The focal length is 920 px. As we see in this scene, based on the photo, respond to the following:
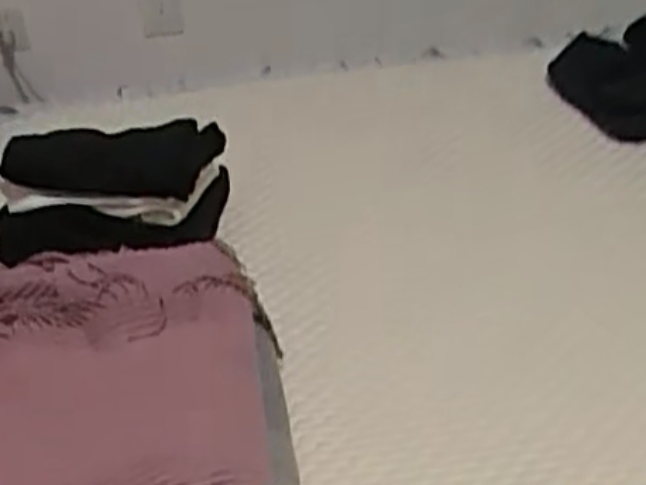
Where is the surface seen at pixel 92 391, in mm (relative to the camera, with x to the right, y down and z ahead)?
(-179, 115, 701)

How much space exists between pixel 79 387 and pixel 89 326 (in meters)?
0.07

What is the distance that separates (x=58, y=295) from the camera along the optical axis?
768 millimetres

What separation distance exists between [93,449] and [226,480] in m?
0.10

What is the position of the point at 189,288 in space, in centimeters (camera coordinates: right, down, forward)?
(-11.4, 4.0, 78.5)

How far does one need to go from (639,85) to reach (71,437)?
0.86 meters

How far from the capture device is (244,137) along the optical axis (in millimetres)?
1158

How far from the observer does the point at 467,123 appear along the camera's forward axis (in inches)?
47.56

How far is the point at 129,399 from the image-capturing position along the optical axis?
0.70 metres

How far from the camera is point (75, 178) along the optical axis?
3.231 ft

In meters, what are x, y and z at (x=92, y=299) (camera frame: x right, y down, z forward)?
(-0.194, 0.048, 0.765)

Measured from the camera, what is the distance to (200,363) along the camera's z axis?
737 millimetres

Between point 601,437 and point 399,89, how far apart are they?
0.62 m

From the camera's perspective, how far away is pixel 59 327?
2.481ft

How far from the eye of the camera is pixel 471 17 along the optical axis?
146.4 cm

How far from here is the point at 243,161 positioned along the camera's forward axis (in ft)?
3.64
